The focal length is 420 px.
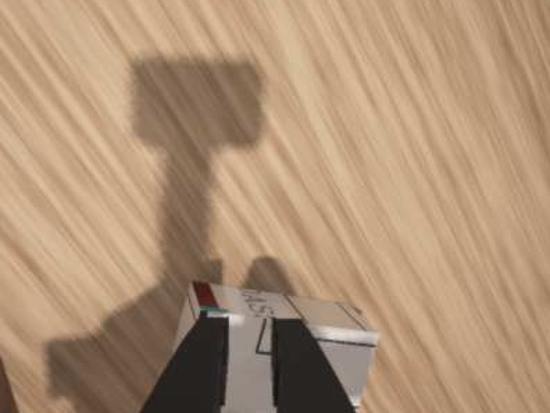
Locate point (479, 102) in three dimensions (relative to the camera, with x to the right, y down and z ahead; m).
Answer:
(0.103, -0.053, 0.211)

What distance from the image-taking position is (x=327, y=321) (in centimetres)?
18.1

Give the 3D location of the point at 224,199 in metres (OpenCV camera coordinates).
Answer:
(-0.022, -0.004, 0.179)

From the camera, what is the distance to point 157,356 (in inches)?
7.29

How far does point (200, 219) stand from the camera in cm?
17.7

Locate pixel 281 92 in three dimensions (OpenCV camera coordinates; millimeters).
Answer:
(2, -50, 176)

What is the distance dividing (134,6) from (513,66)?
18.6 centimetres

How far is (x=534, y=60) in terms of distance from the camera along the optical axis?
0.216m

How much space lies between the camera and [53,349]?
6.69 inches

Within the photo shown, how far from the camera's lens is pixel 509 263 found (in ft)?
0.787

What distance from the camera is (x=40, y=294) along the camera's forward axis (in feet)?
0.536

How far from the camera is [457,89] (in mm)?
205

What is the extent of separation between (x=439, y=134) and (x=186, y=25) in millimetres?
131

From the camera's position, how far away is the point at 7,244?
0.155 metres
